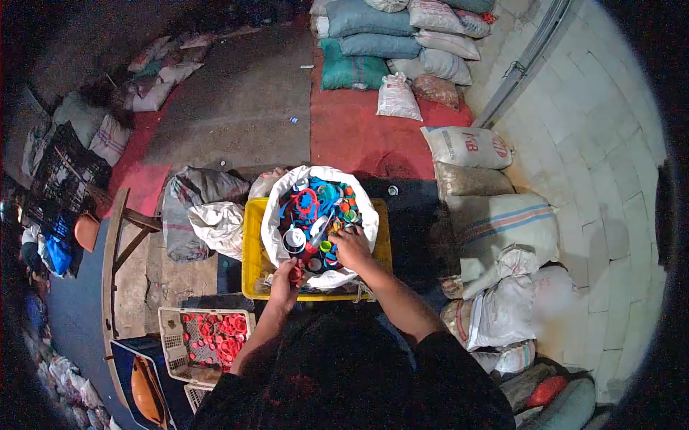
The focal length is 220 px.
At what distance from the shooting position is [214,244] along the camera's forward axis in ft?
3.898

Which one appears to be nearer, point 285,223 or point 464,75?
point 285,223

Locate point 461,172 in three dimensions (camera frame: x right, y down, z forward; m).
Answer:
(0.899, -0.319, 1.398)

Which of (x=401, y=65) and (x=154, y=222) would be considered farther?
(x=401, y=65)

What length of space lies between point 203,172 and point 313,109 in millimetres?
1110

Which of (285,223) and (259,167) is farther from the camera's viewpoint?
(259,167)

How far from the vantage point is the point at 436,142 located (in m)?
1.552

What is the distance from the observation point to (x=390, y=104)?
1.721 metres

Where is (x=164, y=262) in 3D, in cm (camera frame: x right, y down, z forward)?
(-140.3, 37.6, 134.6)

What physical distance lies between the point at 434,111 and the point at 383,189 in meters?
1.104

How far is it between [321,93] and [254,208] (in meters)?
1.573

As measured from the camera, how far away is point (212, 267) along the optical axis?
1321 mm

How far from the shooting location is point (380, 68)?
184.2 cm

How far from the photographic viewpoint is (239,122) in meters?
1.737

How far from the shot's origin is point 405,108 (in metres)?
1.737

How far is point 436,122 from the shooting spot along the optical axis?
6.033 feet

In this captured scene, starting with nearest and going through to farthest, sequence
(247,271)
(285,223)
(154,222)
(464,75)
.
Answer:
(285,223) → (247,271) → (154,222) → (464,75)

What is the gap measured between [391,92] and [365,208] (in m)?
1.592

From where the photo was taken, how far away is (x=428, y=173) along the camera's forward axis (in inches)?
62.92

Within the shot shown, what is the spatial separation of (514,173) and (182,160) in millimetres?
2892

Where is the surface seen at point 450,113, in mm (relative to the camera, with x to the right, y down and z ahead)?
(1139, -1034, 1825)

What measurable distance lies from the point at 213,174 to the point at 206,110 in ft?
3.579

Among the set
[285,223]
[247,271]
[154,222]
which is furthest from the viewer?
[154,222]
